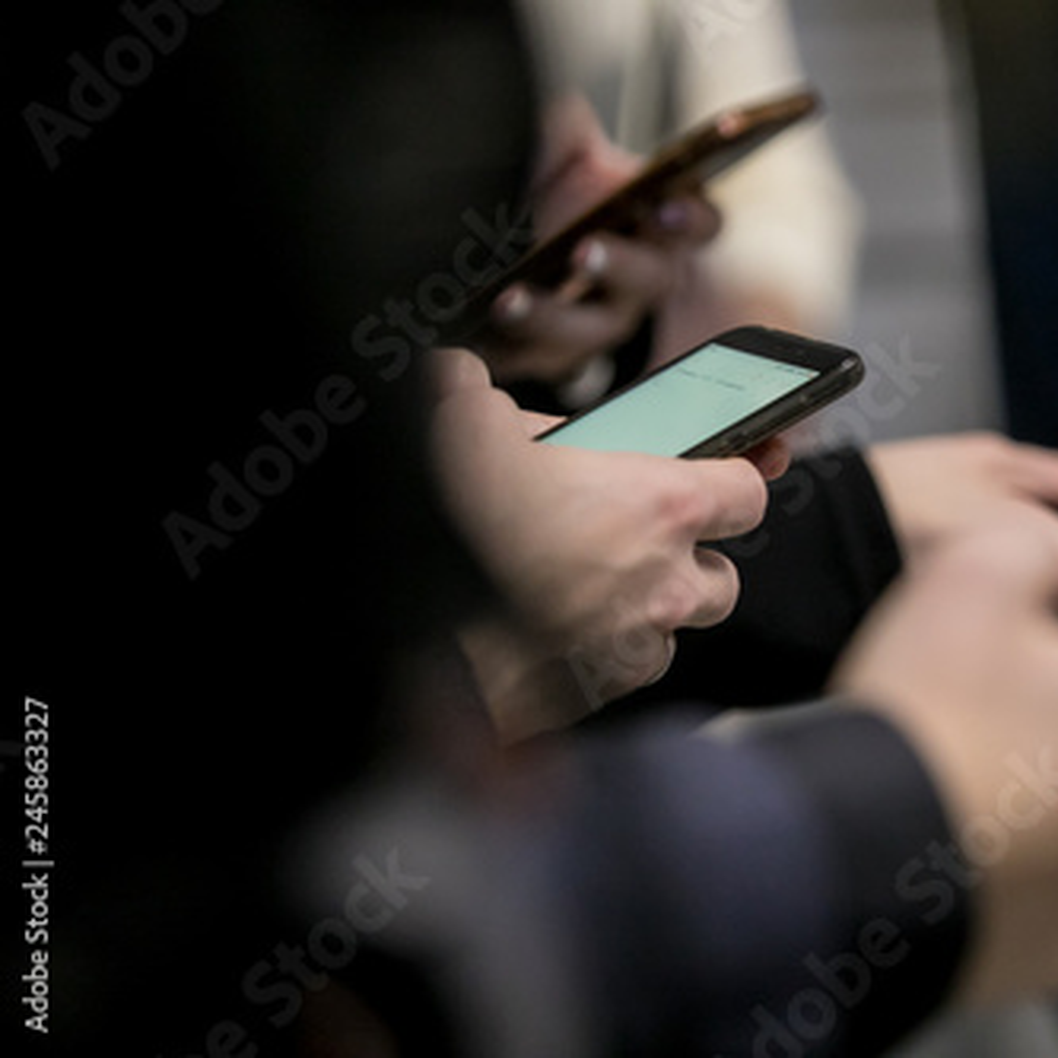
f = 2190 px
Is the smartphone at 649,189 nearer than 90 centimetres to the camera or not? yes
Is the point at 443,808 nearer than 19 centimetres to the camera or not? no
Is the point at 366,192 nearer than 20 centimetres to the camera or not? no
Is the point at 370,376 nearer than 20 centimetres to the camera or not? no
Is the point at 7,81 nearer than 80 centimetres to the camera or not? yes
